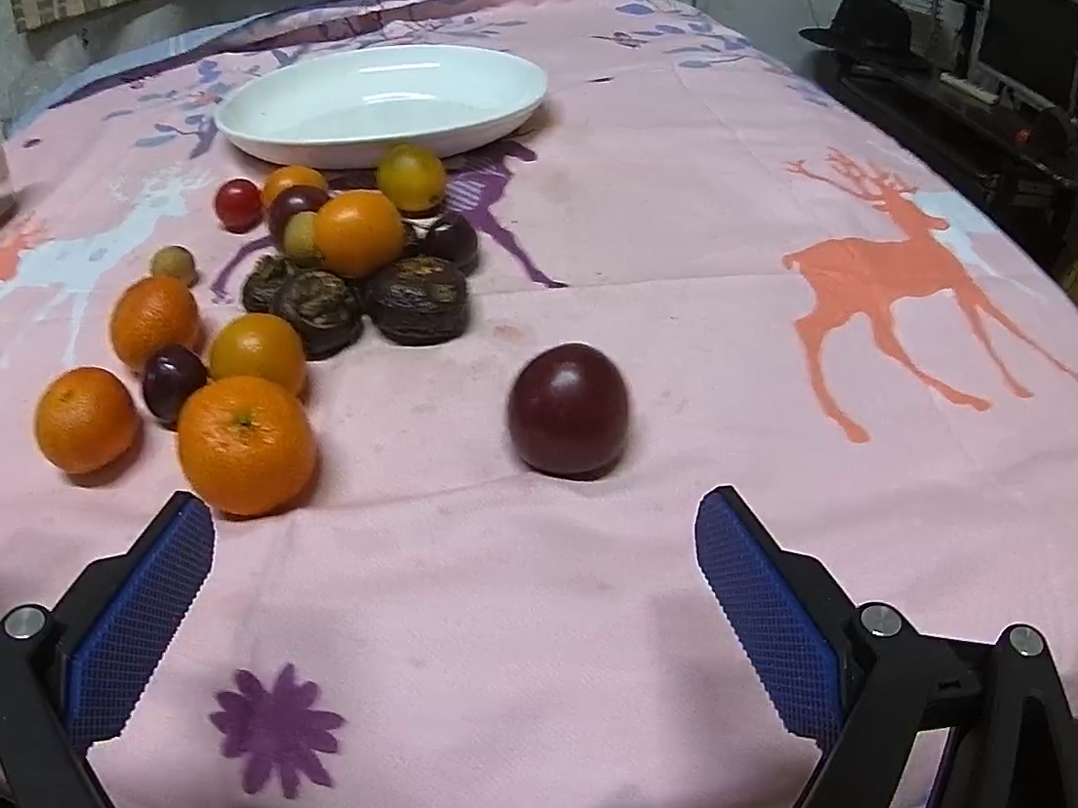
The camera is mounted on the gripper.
Q: How about the dark purple fruit at (x=570, y=394), does it exceed 6 cm across?
A: no
Q: The dark purple fruit at (x=570, y=394) to the large orange at (x=245, y=438), how far? Report lengths in centimetres. Number only.
A: 9.7
